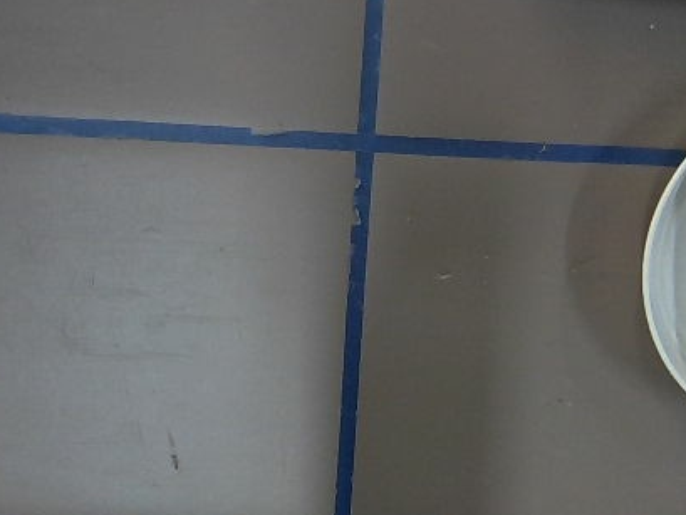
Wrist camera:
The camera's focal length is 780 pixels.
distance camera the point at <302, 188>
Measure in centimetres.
44.3 cm
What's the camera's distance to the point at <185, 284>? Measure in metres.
0.447 m
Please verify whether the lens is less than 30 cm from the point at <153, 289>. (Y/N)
N
